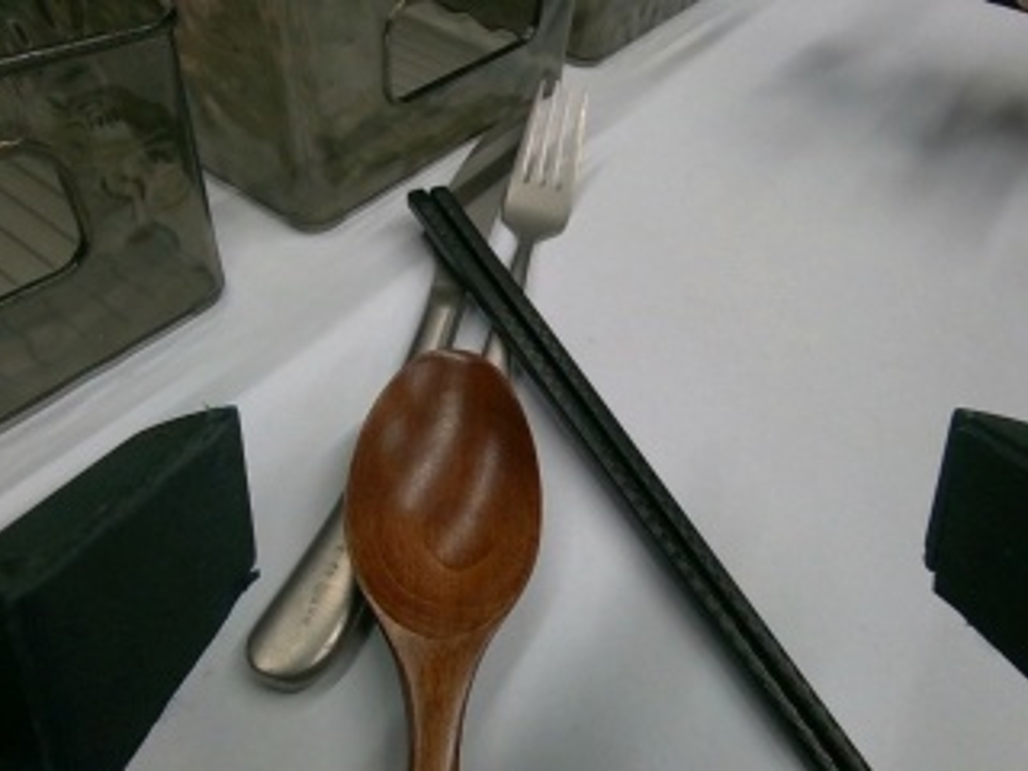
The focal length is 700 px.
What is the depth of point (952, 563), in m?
0.084
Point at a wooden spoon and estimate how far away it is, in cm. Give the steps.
Location: (444, 480)
Edges: (351, 560), (534, 560)
Size in pixels = 534 − 351 = 183 px
Physical size ≈ 3.7 cm
Distance = focal length × physical size ÷ size in pixels = 700 × 3.7 ÷ 183 = 14.2 cm
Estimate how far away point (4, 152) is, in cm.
13.2
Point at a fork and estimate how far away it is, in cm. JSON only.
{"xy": [538, 200], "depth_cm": 24.7}
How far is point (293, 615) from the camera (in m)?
0.140
